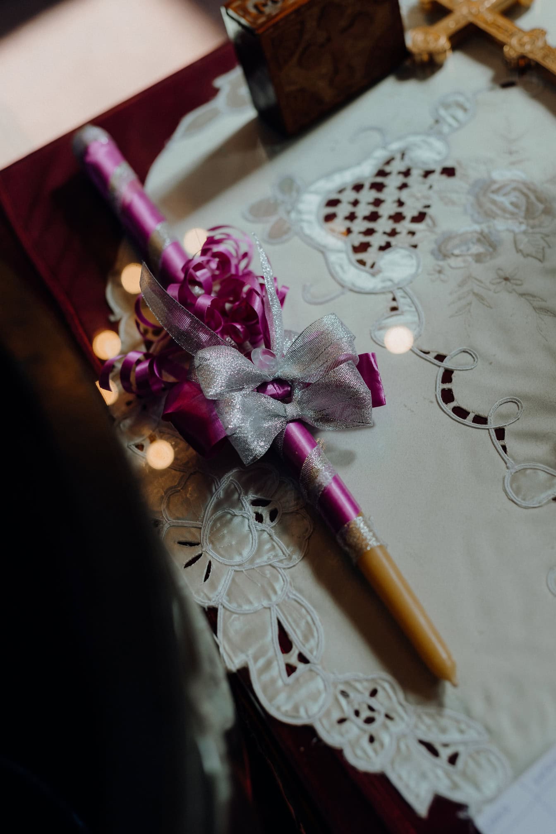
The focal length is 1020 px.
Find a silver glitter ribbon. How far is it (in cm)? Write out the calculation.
Pixel: (294, 366)
Edges: (141, 291), (371, 414)
Span in pixels = √((371 - 141)² + (414 - 291)²) = 261 px
True span ≈ 11.0 cm
Depth = focal length × true span / span in pixels = 1020 × 11.0 / 261 = 43.0 cm
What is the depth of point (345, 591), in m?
0.407
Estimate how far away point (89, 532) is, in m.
0.254
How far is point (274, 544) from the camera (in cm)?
42.5
